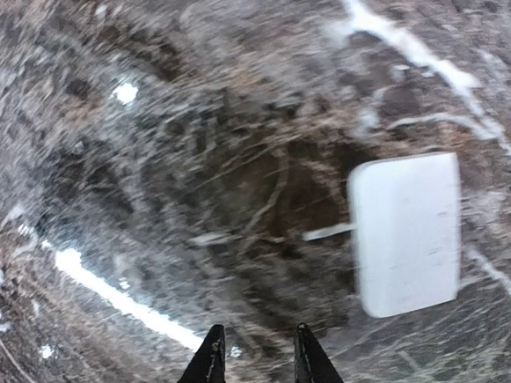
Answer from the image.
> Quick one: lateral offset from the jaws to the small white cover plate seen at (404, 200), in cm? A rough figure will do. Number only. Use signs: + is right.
5
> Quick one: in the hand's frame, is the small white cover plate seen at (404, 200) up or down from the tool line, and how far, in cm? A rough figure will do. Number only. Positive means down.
-4
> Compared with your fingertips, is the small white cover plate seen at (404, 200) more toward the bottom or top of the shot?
top
